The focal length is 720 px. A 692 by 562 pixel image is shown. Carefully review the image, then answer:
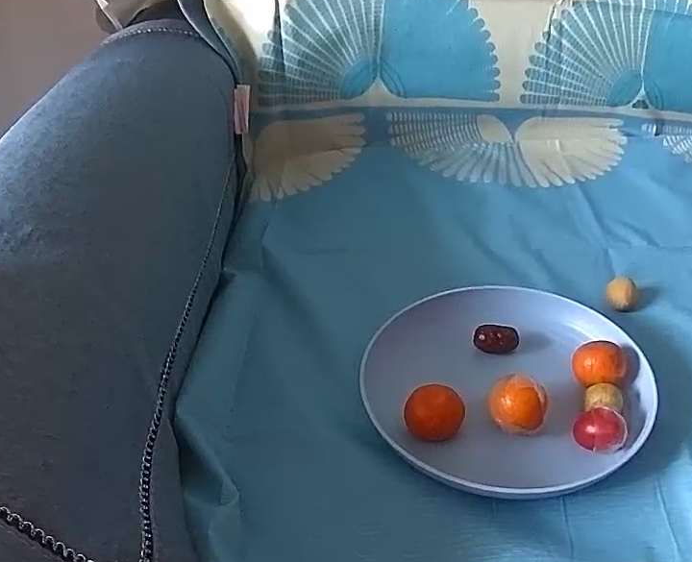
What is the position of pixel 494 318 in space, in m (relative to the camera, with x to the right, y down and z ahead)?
(0.110, 0.027, 0.524)

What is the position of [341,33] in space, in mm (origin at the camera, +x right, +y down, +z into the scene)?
(-7, -272, 752)

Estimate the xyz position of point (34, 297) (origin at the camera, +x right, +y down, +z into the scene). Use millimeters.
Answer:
(-169, 4, 363)

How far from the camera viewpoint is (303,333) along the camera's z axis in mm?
542

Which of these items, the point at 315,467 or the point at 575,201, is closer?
the point at 315,467

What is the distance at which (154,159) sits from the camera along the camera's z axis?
1.807ft

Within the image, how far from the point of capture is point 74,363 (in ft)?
1.169

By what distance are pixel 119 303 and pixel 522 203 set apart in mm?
412

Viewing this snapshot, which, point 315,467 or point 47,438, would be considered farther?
point 315,467

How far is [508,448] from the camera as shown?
429 millimetres

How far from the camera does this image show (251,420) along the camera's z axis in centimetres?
46.5

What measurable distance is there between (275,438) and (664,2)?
25.52 inches

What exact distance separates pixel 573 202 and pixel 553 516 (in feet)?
1.230

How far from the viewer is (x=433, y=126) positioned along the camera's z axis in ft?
2.597

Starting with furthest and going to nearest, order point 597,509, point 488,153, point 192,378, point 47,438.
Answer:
1. point 488,153
2. point 192,378
3. point 597,509
4. point 47,438

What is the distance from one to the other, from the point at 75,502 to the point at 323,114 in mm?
579

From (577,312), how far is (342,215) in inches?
10.34

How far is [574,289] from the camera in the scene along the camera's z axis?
0.570m

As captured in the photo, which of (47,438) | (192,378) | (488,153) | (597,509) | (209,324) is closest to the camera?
(47,438)

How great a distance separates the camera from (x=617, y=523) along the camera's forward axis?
380mm

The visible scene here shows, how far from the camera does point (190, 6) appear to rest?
0.745 m

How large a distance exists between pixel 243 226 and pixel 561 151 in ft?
1.152

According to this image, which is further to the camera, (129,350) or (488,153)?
(488,153)
